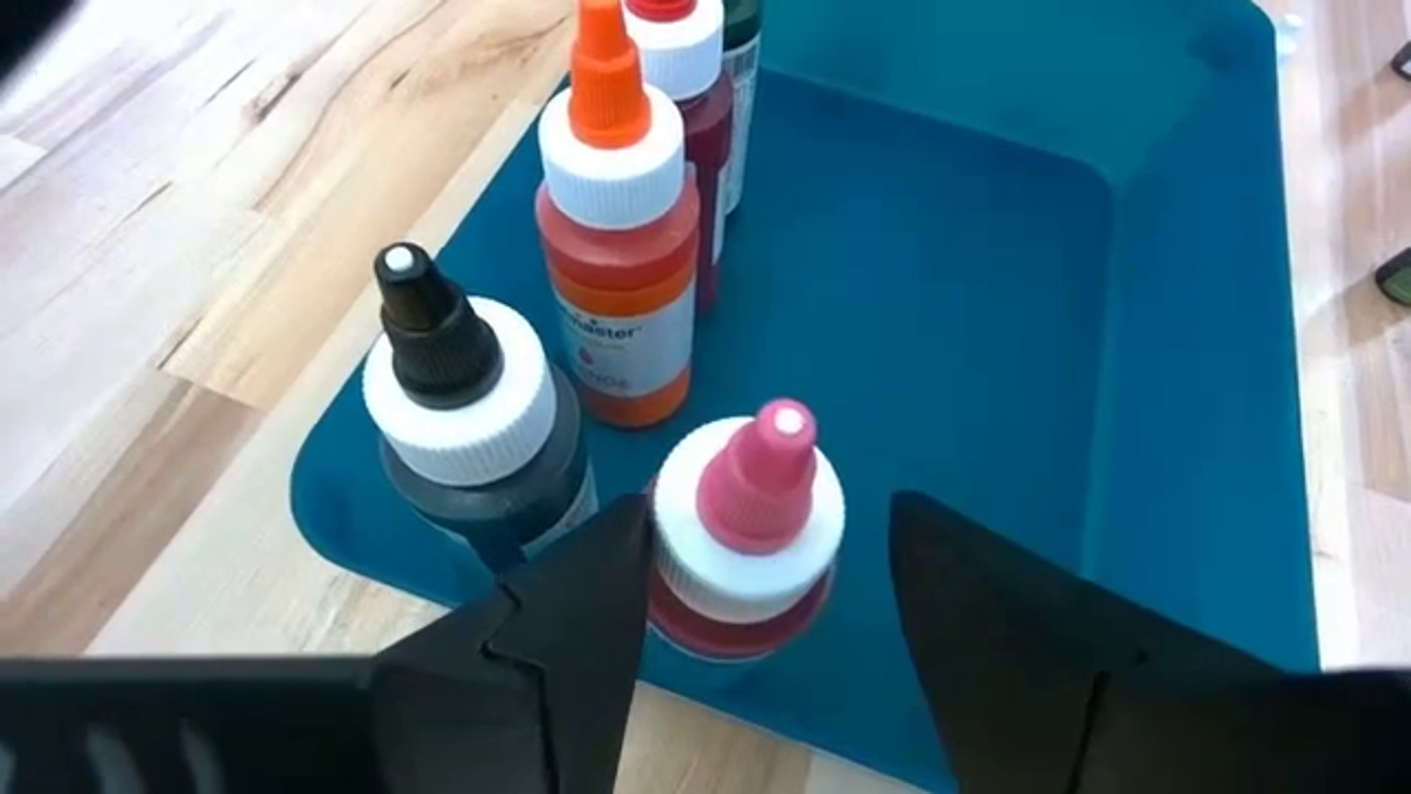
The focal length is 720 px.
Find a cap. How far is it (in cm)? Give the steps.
Pixel: (457, 382)
Endpoints: (383, 337), (543, 443)
Size in the image = √((543 - 383)² + (443 - 337)²) = 192 px
Physical size ≈ 2.9 cm
Distance from the camera = focal length · physical size / size in the image = 720 · 2.9 / 192 = 10.9 cm
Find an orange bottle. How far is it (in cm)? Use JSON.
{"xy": [620, 199], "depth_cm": 13.3}
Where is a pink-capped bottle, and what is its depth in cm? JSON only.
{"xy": [746, 492], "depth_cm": 8.9}
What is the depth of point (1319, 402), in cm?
23.5
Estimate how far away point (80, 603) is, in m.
0.179
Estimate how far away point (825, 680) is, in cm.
18.3
